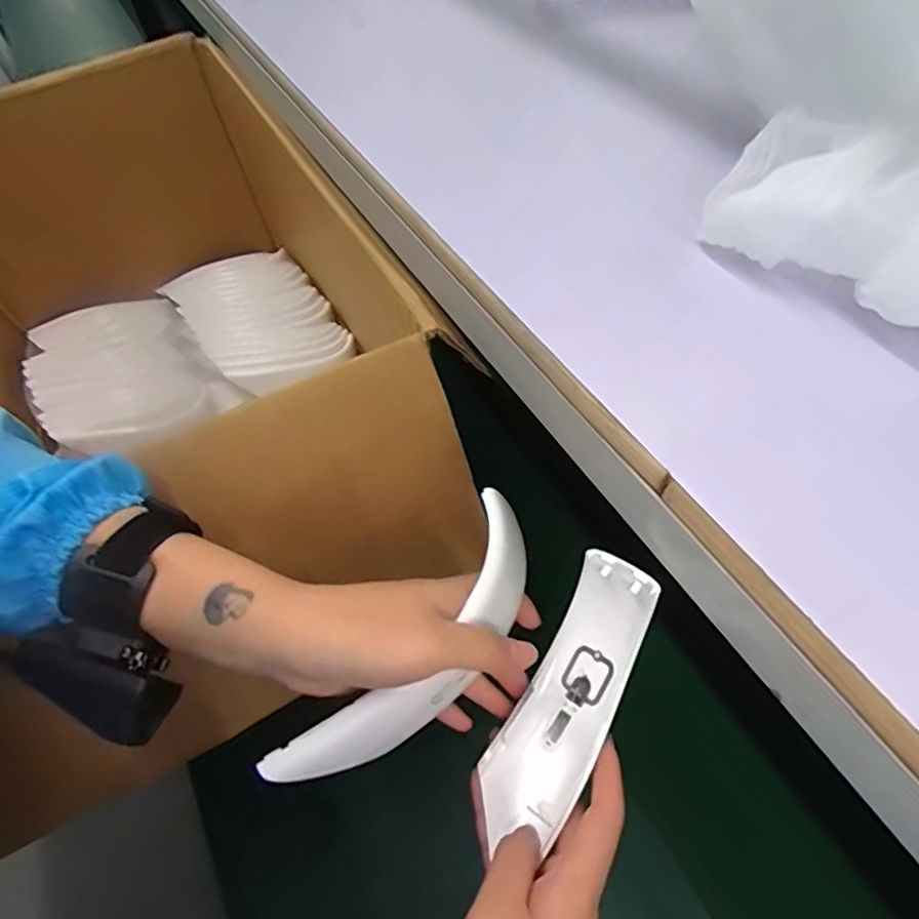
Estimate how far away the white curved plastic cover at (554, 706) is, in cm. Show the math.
Edges: (637, 567), (487, 862)
Real span ≈ 17.8 cm
Span in the image = √((637 − 487)² + (862 − 567)²) = 331 px
Focal length ≈ 580 px
Depth = focal length × real span / span in the image = 580 × 17.8 / 331 = 31.2 cm
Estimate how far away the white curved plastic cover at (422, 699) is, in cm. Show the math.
Edges: (505, 498), (269, 782)
Real span ≈ 18.9 cm
Span in the image = √((505 − 269)² + (782 − 498)²) = 369 px
Depth = focal length × real span / span in the image = 580 × 18.9 / 369 = 29.7 cm
